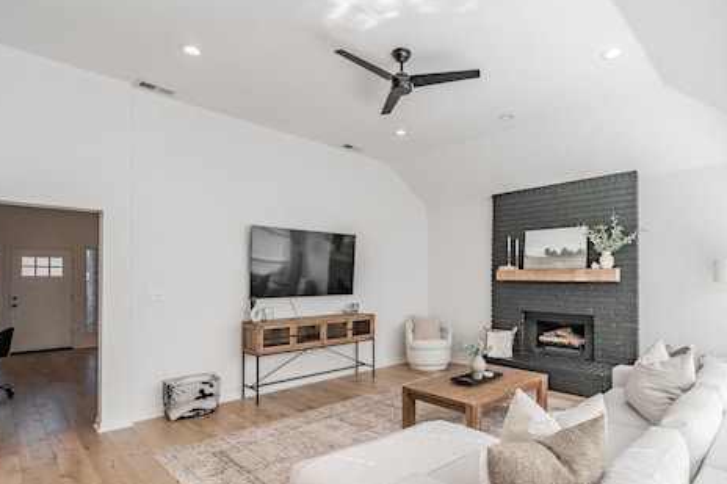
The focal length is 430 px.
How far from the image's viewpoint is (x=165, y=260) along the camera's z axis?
4.36 metres

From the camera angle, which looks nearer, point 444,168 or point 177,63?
point 177,63

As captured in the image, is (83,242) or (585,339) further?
(83,242)

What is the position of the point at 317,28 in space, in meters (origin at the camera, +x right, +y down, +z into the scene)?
(-0.29, -1.41, 3.08)

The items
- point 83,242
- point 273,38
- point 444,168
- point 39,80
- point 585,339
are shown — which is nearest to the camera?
point 273,38

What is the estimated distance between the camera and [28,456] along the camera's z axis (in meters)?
3.26

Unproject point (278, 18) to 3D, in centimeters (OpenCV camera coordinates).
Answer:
(-53, -143, 299)

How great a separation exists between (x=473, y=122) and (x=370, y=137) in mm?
1236

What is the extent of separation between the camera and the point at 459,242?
6.54 metres

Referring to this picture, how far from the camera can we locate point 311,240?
5271 mm

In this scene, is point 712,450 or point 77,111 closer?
point 712,450

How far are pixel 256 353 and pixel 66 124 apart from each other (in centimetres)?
256

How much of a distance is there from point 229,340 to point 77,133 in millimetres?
2300

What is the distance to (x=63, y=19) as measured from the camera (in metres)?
3.24

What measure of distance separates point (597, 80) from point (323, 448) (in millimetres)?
3717

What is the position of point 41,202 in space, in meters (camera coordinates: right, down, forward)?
(-2.57, -0.29, 3.80)

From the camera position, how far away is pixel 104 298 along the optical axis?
3952mm

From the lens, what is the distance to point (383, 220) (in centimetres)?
633

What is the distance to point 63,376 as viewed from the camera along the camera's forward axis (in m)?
5.91

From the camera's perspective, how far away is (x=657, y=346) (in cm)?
289

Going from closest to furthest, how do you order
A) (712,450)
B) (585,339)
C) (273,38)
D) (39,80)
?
(712,450)
(273,38)
(39,80)
(585,339)

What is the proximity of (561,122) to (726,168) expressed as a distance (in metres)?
1.69

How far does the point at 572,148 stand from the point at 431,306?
3177mm
